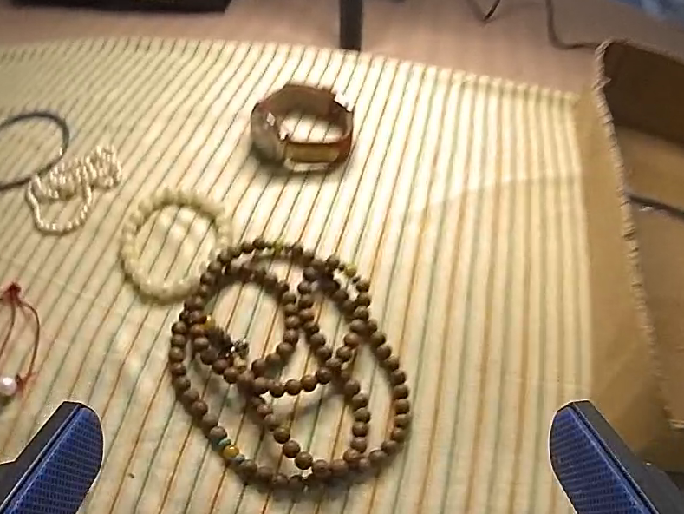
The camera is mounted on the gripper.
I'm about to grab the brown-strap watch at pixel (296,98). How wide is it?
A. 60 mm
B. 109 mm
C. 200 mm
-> A
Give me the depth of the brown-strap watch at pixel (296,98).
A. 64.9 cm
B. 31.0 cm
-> B
